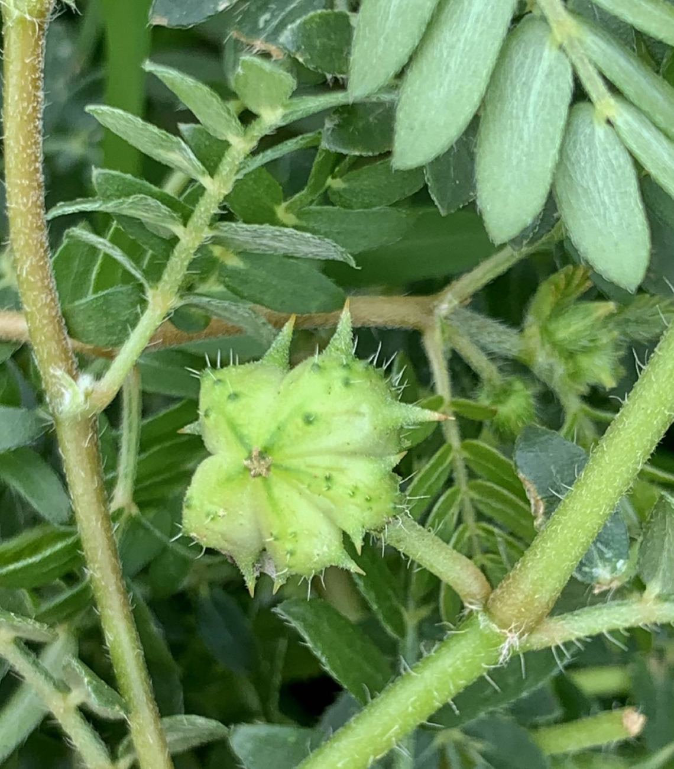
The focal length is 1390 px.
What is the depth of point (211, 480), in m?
0.059
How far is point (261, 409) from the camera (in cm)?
5.9
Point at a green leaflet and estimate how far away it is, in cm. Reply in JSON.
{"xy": [522, 129], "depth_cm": 5.9}
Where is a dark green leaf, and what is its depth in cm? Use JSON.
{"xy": [277, 241], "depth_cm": 6.4}
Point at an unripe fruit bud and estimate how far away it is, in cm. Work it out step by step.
Pixel: (296, 458)
Endpoints: (233, 559), (349, 314)
Apparent span = √((349 - 233)² + (559 - 314)²) = 271 px
Physical span ≈ 1.1 cm
Distance from the camera = focal length · physical span / apparent span = 1390 · 1.1 / 271 = 5.6 cm
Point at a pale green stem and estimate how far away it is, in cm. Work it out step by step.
Pixel: (177, 265)
Endpoints: (96, 410), (260, 118)
Apparent span = √((260 - 96)² + (410 - 118)²) = 335 px
Physical span ≈ 1.5 cm
Distance from the camera = focal length · physical span / apparent span = 1390 · 1.5 / 335 = 6.2 cm
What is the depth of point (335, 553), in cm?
5.9
